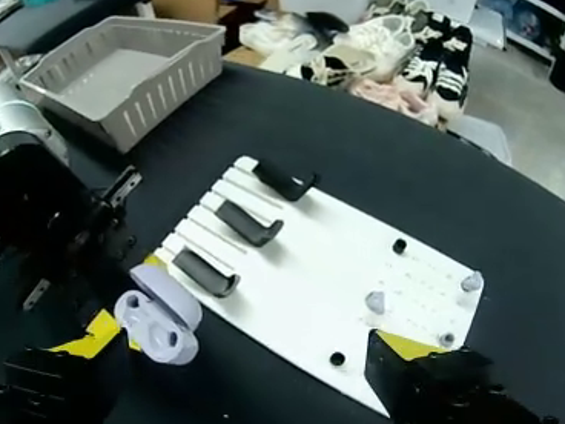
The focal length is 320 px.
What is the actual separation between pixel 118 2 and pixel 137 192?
1178 millimetres

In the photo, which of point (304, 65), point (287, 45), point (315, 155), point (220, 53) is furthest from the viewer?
point (287, 45)

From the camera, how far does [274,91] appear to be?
0.451 m

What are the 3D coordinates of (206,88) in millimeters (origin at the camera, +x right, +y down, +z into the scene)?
(-114, -192, 465)

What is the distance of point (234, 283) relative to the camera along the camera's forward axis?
0.252 metres

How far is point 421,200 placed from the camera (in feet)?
1.104

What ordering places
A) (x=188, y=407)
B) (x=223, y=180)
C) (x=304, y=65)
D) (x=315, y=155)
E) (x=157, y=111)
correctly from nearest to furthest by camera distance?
1. (x=188, y=407)
2. (x=223, y=180)
3. (x=315, y=155)
4. (x=157, y=111)
5. (x=304, y=65)

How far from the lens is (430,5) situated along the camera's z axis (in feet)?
3.414

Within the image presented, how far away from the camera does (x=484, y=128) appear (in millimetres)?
1445

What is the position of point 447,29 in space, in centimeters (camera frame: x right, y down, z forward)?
(60.8, -64.5, 92.1)

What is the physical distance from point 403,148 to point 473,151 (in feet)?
0.357

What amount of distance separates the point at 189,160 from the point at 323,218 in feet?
0.589

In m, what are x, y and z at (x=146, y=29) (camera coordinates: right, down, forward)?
(-0.249, -0.349, 0.506)

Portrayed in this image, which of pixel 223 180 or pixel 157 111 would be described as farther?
pixel 157 111

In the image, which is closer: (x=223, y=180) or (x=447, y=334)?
(x=447, y=334)

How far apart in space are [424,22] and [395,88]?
1.683 feet

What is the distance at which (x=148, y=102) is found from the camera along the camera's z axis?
0.385 meters

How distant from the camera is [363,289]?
27.7 centimetres

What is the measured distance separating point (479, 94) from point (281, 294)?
206.8cm

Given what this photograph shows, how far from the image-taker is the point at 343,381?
0.235 metres

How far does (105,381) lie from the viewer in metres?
0.073

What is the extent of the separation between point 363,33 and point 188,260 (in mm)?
868

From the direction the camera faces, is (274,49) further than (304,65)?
Yes
